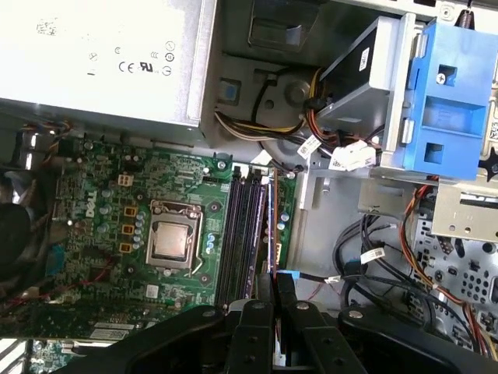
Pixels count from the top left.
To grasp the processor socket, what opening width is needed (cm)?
Roughly 4.9 centimeters
